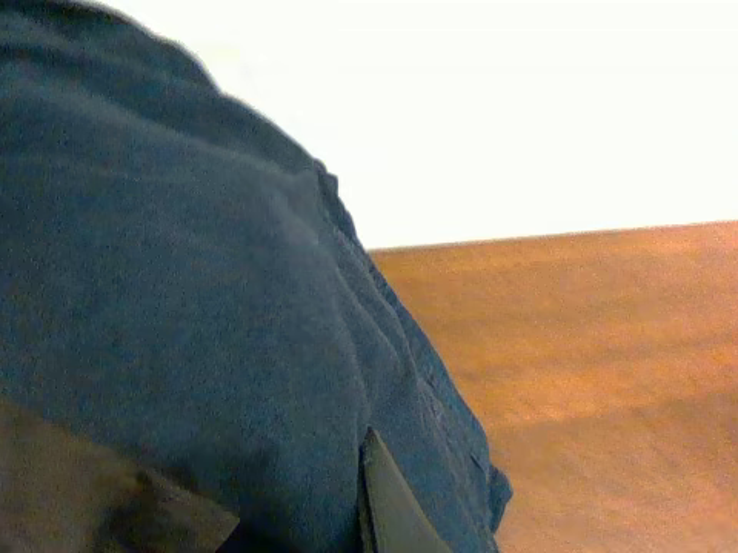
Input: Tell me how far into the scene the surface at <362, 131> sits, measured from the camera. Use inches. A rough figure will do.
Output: 11 inches
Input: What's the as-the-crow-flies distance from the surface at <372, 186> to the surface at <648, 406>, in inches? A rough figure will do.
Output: 10 inches
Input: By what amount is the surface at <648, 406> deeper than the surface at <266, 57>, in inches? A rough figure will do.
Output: 5 inches
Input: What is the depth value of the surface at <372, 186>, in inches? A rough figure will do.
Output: 13 inches
